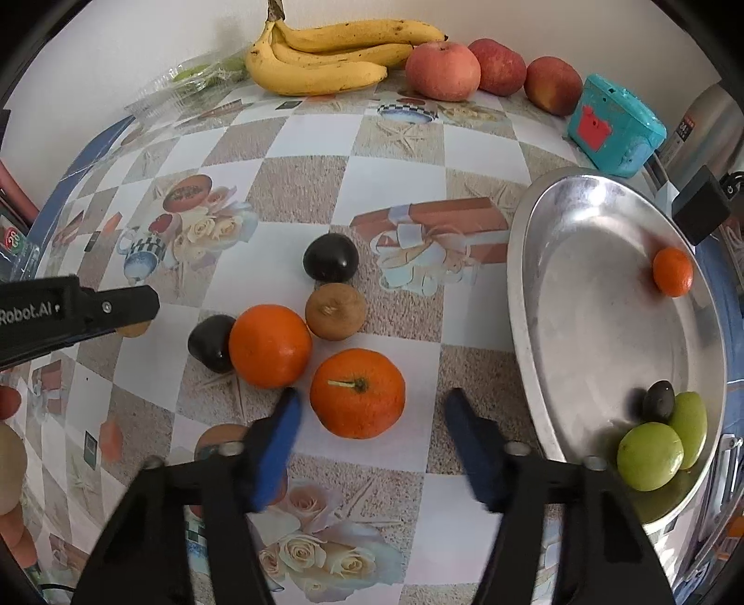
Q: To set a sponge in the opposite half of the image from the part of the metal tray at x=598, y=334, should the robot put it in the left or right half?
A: left
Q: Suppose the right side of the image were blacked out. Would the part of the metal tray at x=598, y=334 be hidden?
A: yes
